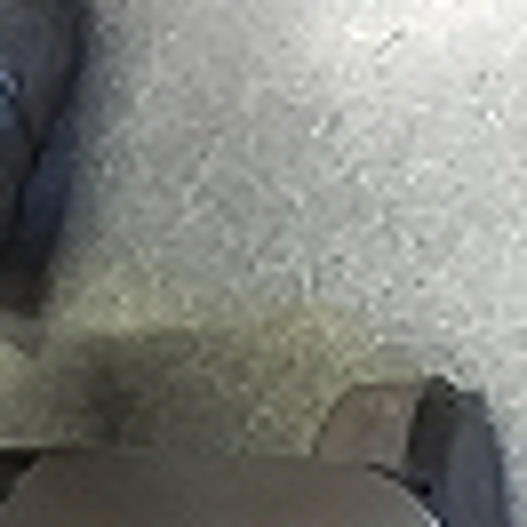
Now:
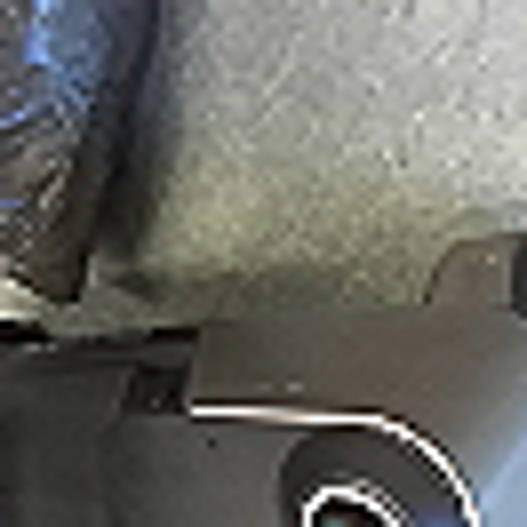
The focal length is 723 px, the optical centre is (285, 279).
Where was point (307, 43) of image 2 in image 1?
[227, 149]
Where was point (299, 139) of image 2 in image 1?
[211, 251]
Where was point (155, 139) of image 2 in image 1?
[66, 237]
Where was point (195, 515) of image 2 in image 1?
out of view
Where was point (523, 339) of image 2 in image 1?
[401, 516]
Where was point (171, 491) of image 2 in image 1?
out of view
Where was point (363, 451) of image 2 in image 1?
out of view
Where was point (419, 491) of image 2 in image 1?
out of view
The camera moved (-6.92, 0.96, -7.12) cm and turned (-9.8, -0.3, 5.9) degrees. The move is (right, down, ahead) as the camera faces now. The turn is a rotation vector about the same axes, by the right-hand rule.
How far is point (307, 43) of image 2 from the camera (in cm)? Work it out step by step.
In image 1: (227, 149)
Lens distortion: small
With the camera's turn undone = (227, 149) rotated by (9.8, 0.3, -5.9) degrees = (208, 23)
Shift in x = 208 − 307 = -99 px
Pixels from centre = 208 − 285 = -77 px
Depth = (focal length × move right − pixels from centre × move ahead) ÷ shift = (723 × (-6.92) − (-77) × (-7.12)) ÷ (-99) = (-5003.16 − 548.24) ÷ (-99) = -5551.4 ÷ (-99) = 56.1 cm
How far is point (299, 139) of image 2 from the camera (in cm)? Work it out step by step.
In image 1: (211, 251)
Lens distortion: small
With the camera's turn undone = (211, 251) rotated by (9.8, 0.3, -5.9) degrees = (204, 133)
Shift in x = 204 − 299 = -95 px
Pixels from centre = 204 − 285 = -81 px
Depth = (focal length × move right − pixels from centre × move ahead) ÷ shift = (723 × (-6.92) − (-81) × (-7.12)) ÷ (-95) = (-5003.16 − 576.72) ÷ (-95) = -5579.88 ÷ (-95) = 58.7 cm
